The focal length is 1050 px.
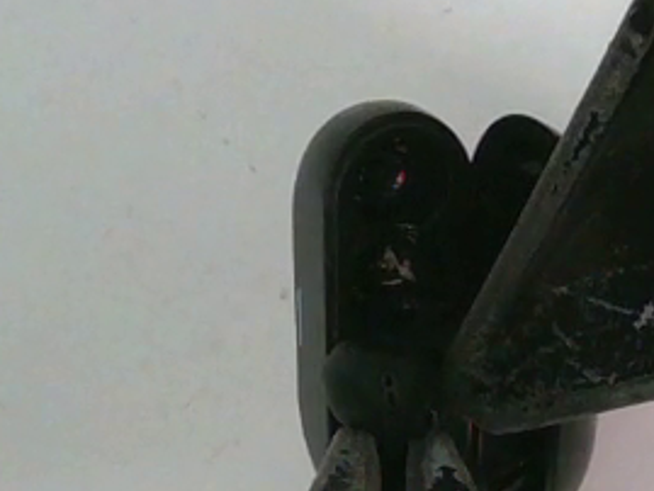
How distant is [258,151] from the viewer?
16.54 inches

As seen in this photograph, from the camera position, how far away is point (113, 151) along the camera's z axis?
380mm

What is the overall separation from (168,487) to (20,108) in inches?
6.39

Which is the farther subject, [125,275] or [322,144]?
[125,275]

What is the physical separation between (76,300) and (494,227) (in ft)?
0.83

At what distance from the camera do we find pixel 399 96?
0.46m

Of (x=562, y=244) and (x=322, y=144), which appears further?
(x=322, y=144)

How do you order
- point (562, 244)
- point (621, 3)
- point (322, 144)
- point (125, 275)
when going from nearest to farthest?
point (562, 244)
point (322, 144)
point (125, 275)
point (621, 3)

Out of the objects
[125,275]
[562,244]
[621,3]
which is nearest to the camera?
[562,244]

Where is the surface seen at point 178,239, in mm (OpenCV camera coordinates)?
(-55, -2, 403)

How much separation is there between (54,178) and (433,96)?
18.3 cm

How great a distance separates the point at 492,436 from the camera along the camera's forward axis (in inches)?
6.01

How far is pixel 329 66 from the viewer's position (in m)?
0.43

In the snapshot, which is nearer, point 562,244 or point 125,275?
point 562,244

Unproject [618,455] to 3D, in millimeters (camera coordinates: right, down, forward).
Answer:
(169, 121, 587)

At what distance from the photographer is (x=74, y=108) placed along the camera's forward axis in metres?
0.37

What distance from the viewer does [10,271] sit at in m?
0.36

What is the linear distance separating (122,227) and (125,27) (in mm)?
70

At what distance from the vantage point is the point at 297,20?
1.376ft

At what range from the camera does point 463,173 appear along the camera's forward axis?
15.5 cm

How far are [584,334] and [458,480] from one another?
3.1cm

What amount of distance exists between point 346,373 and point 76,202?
0.804ft

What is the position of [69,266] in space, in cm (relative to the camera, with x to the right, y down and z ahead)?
(-9.0, 0.8, 37.7)
